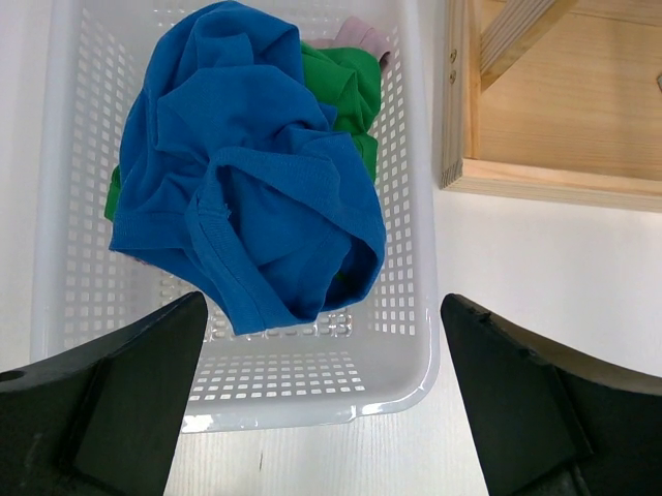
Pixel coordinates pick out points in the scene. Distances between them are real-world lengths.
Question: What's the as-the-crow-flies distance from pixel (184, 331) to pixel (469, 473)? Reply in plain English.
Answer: From pixel (184, 331) to pixel (469, 473) it is 35.4 centimeters.

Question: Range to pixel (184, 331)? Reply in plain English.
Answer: Pixel (184, 331) lies at roughly 12.6 centimeters from the camera.

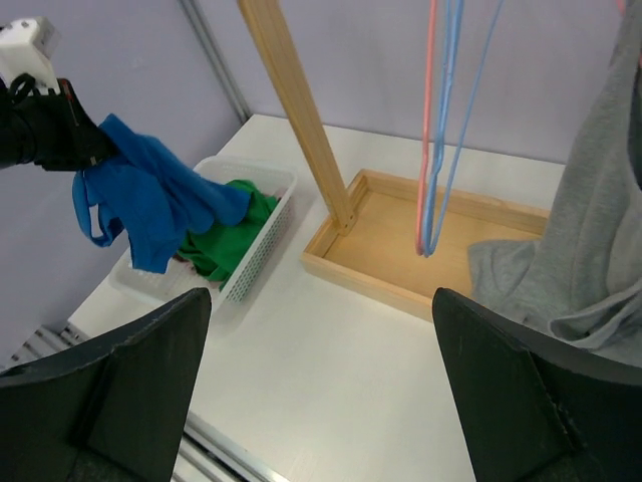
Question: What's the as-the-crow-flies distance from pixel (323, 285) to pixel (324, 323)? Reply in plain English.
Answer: From pixel (323, 285) to pixel (324, 323) it is 7.6 centimeters.

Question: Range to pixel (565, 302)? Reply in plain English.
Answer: Pixel (565, 302) lies at roughly 54.5 centimeters from the camera.

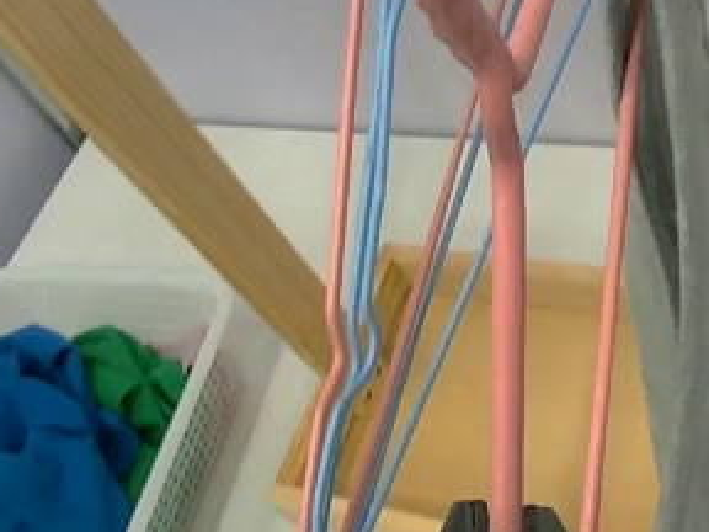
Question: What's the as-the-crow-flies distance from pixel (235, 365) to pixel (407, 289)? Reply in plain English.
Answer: From pixel (235, 365) to pixel (407, 289) it is 15.6 centimeters.

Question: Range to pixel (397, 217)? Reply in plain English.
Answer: Pixel (397, 217) lies at roughly 90.4 centimeters from the camera.

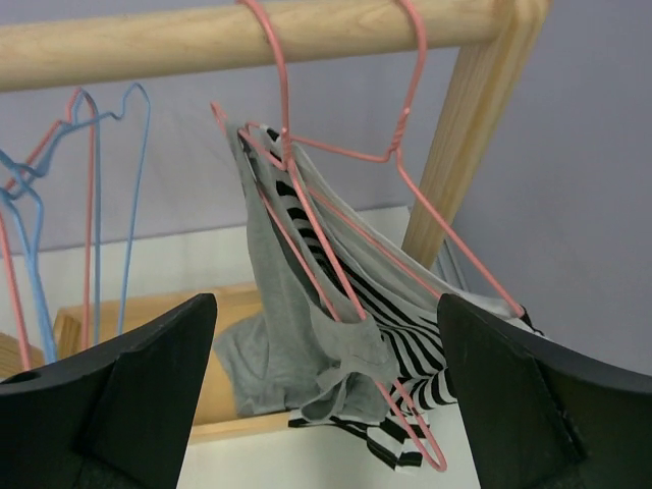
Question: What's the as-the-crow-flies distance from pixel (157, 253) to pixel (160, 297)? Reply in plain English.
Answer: From pixel (157, 253) to pixel (160, 297) it is 14.2 centimeters.

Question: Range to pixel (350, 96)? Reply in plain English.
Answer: Pixel (350, 96) lies at roughly 60.3 centimeters from the camera.

